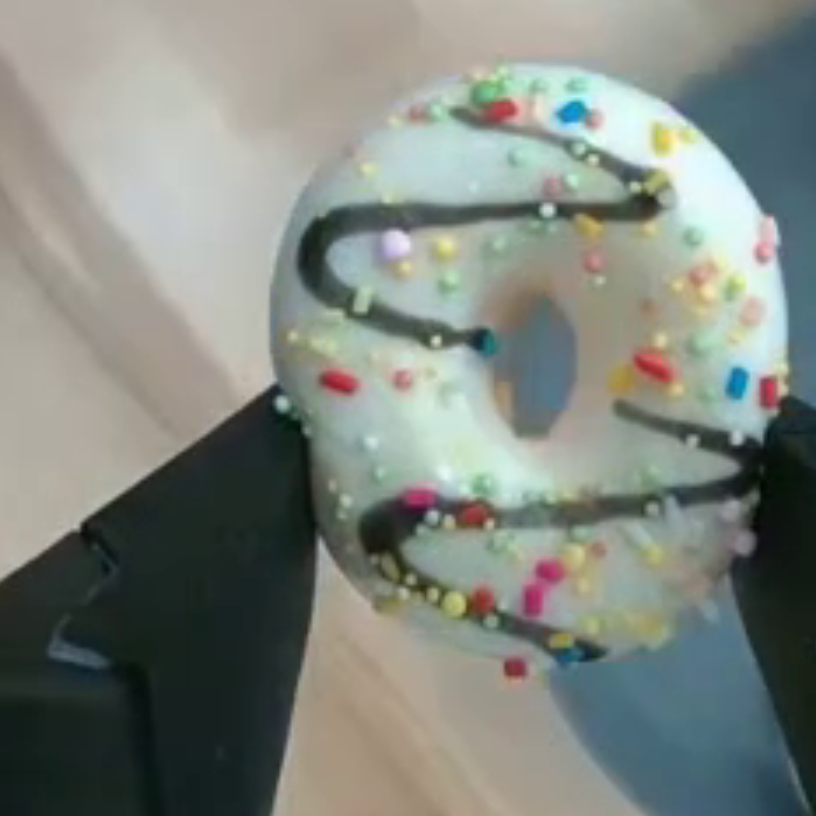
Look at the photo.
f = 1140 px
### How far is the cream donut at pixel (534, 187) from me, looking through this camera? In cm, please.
9

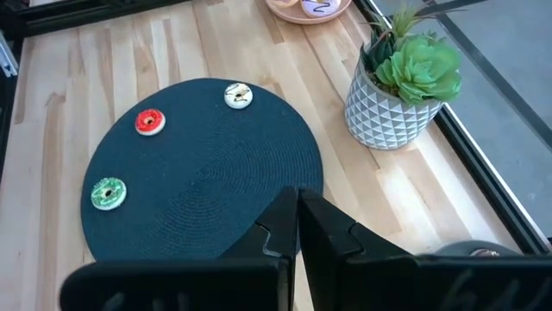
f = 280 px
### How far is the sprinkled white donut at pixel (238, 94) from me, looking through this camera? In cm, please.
49

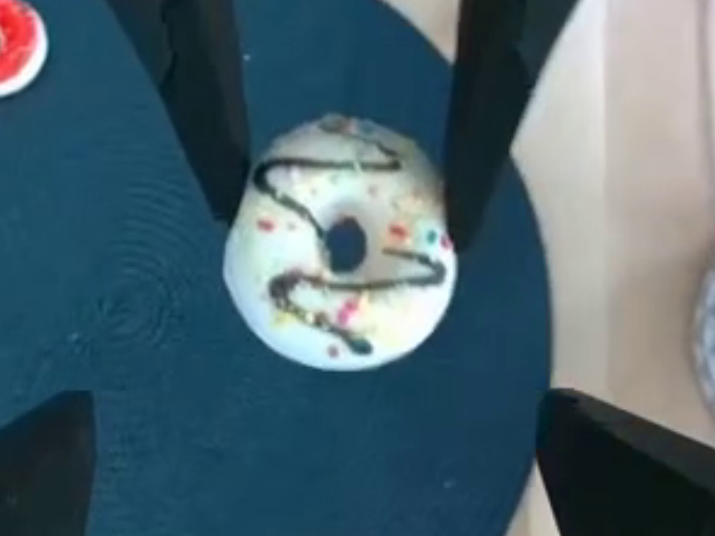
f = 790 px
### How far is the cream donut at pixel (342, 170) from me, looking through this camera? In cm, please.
15

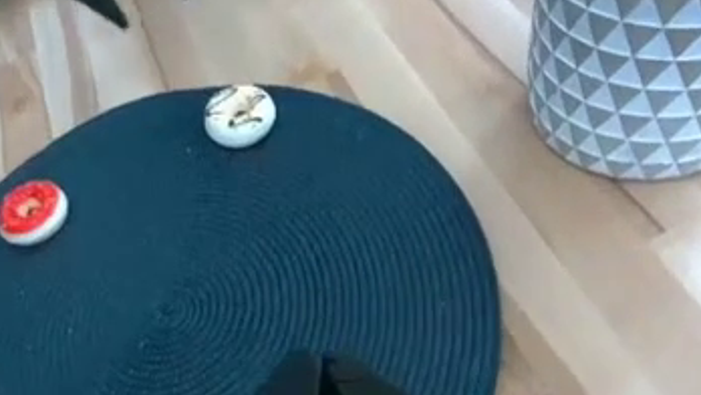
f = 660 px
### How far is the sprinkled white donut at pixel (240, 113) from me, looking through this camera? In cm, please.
44

